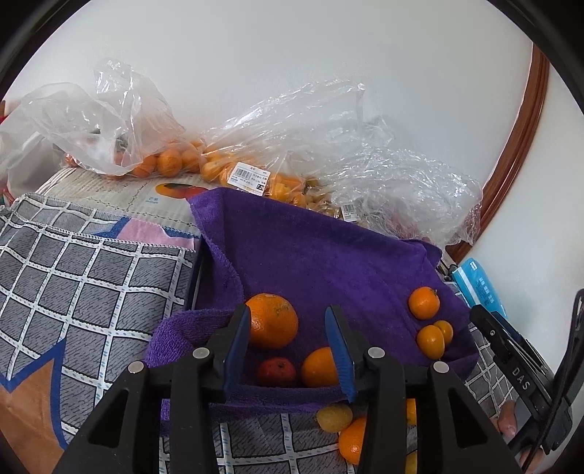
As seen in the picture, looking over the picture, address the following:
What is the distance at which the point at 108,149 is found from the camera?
181 mm

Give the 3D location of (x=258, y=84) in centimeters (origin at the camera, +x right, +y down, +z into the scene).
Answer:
(-4.7, -27.6, 28.9)

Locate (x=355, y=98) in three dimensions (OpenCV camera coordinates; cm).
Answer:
(9.3, -21.2, 24.4)

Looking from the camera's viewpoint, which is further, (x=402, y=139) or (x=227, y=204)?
(x=402, y=139)

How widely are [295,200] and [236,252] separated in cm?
14.0

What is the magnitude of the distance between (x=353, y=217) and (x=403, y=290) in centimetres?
12.9

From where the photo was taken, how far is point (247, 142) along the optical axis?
28.8 centimetres

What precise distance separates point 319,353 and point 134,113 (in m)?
0.250

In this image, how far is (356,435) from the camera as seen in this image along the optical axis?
4.04 inches

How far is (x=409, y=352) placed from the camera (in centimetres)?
19.5

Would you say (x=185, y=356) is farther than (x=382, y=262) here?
No

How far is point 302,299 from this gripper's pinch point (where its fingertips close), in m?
0.074

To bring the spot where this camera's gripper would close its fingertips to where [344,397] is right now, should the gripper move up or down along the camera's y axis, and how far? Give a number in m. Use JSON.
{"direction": "down", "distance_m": 0.055}

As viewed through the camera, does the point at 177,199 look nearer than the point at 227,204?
No

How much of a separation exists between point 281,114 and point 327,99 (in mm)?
70

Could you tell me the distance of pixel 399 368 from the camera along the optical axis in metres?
0.066

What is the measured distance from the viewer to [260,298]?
14.9cm

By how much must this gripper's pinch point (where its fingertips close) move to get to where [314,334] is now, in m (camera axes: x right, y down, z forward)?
(0.022, 0.033, 0.047)

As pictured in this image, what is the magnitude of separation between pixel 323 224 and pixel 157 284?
199mm

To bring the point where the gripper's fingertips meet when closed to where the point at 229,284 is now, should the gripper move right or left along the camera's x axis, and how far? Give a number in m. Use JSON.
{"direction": "left", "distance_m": 0.044}

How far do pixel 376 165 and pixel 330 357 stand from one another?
0.936 feet

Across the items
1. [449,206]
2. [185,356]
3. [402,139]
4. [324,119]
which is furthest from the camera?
[402,139]

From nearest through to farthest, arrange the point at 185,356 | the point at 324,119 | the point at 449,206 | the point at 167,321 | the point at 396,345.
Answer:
the point at 185,356 < the point at 167,321 < the point at 396,345 < the point at 449,206 < the point at 324,119

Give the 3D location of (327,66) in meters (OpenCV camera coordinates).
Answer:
(0.068, -0.314, 0.276)

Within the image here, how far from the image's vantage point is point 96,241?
0.502 ft

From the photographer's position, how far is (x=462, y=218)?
398 millimetres

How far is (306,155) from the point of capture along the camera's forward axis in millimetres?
313
